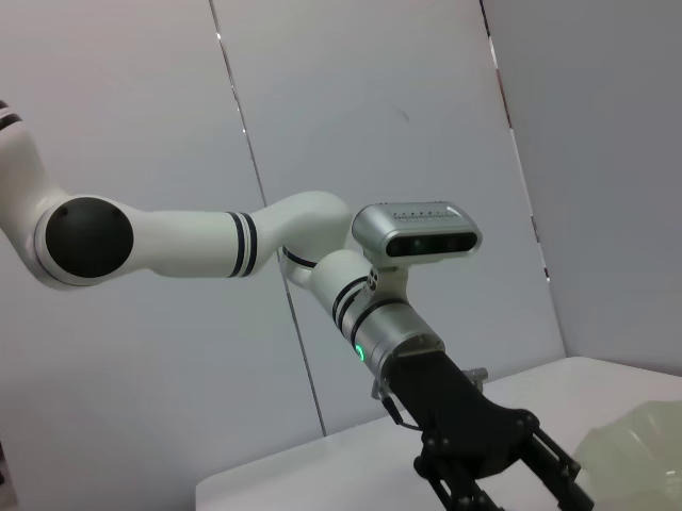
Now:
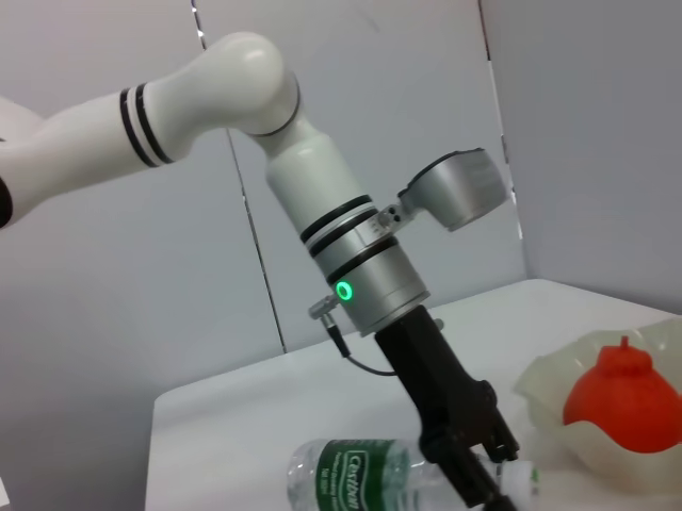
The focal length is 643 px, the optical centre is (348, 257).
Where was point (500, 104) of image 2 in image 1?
[528, 187]
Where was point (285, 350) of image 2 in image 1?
[324, 434]
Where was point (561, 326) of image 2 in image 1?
[608, 402]
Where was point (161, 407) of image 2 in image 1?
[202, 491]
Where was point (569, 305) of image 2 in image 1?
[613, 381]
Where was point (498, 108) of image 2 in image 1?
[526, 190]
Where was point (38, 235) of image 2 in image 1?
[88, 322]
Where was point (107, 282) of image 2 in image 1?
[151, 367]
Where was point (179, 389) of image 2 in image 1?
[220, 475]
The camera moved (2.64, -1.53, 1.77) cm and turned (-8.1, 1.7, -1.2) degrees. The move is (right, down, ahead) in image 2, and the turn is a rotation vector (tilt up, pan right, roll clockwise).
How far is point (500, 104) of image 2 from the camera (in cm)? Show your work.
Match in image 1: (528, 187)
Lens distortion: small
With the camera's turn undone = (528, 187) rotated by (8.1, -1.7, 1.2) degrees = (514, 98)
Shift in x = 514 - 500 = 14 px
Pixels from centre = 514 - 348 = 166 px
Depth = (focal length · move right - pixels from centre · move ahead) / shift = (643 · 2.64 - 166 · 1.77) / 14 = (1697.52 - 293.82) / 14 = 1403.7 / 14 = 100.3 cm
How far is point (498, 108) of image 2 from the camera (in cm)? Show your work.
Match in image 1: (526, 190)
Lens distortion: small
With the camera's turn undone = (526, 190) rotated by (8.1, -1.7, 1.2) degrees = (512, 101)
Shift in x = 512 - 498 = 14 px
Pixels from centre = 512 - 348 = 164 px
Depth = (focal length · move right - pixels from centre · move ahead) / shift = (643 · 2.64 - 164 · 1.77) / 14 = (1697.52 - 290.28) / 14 = 1407.24 / 14 = 100.5 cm
